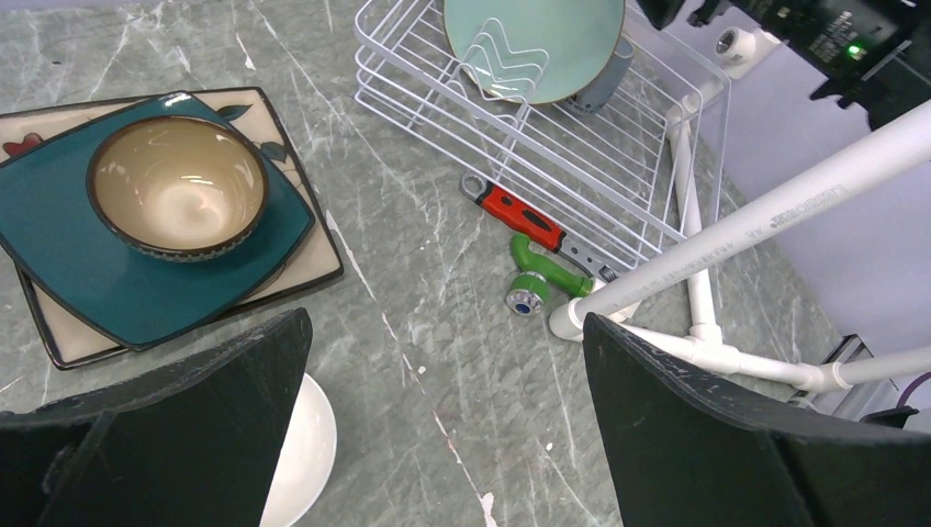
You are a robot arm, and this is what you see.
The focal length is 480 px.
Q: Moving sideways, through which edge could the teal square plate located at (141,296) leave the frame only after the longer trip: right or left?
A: right
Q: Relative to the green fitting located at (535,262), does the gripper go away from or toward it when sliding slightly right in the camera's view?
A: toward
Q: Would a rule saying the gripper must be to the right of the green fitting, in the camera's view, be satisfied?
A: no
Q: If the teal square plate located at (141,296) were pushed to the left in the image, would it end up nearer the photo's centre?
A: no
